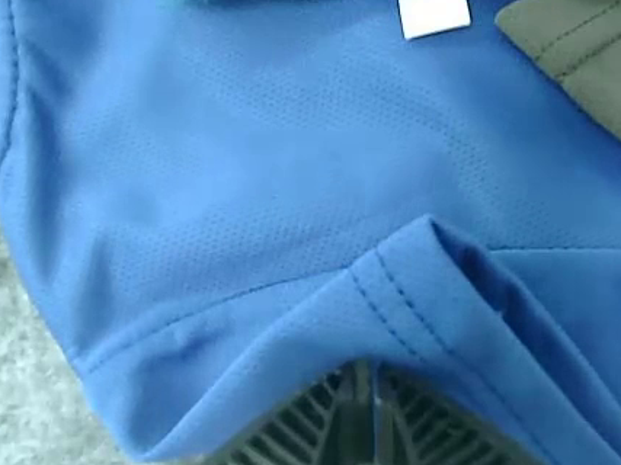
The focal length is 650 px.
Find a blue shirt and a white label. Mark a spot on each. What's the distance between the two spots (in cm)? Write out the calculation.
Blue shirt: pixel (237, 167), depth ≈ 13.2 cm
White label: pixel (432, 5), depth ≈ 13.8 cm
Offset in the image plane ≈ 5.3 cm
Depth offset = 13.8 - 13.2 = 0.6 cm
Straight-line distance = √(offset in the image plane² + depth offset²) = √(5.3² + 0.6²) = 5.3 cm
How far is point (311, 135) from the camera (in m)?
0.133
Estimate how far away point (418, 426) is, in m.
0.109
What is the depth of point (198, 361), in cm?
13.0
